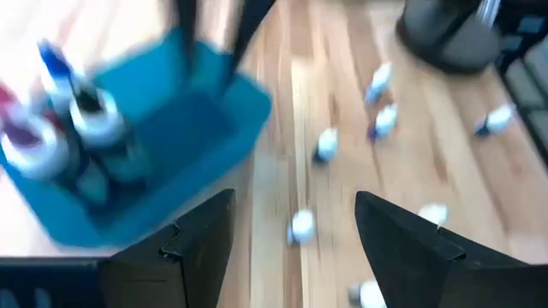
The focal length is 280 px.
Q: Is the teal box at <197, 129> less than 9cm from the gripper's fingertips? Return a boolean.
A: false
